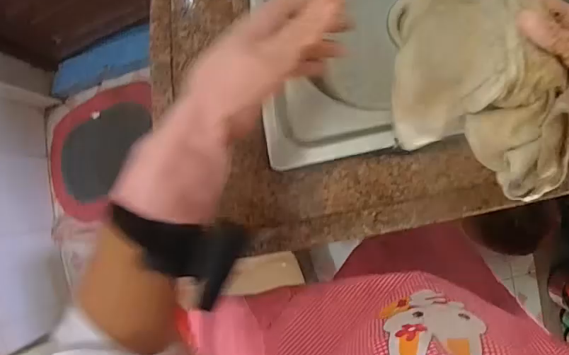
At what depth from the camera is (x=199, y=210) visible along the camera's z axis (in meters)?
0.297

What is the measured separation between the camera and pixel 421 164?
0.420m

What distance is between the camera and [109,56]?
1404 millimetres

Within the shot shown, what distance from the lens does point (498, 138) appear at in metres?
0.291

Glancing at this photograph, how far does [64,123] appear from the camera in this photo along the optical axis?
1.454 metres

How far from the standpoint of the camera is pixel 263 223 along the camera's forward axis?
450 mm

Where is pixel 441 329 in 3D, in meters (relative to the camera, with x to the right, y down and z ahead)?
(0.086, 0.089, 0.228)

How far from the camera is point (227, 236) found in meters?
0.328

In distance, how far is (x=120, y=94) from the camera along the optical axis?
4.513ft

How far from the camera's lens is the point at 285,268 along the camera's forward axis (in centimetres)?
107.6
